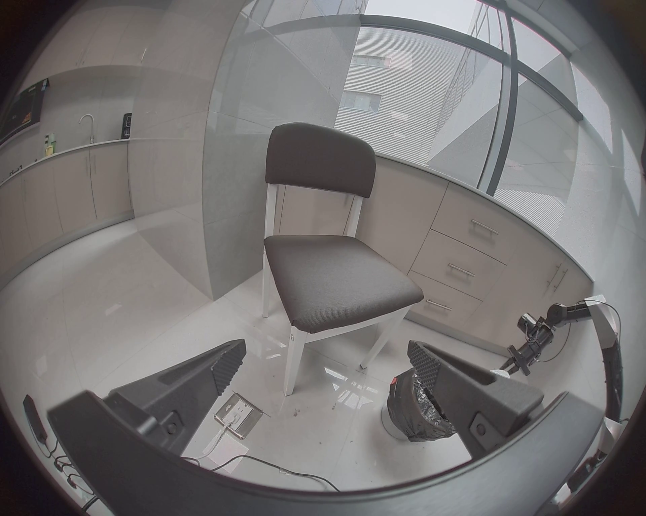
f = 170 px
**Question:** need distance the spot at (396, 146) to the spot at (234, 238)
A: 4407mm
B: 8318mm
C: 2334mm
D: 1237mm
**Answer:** D

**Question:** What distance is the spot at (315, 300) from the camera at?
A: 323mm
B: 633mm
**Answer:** A

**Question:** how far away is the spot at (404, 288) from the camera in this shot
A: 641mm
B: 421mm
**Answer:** B

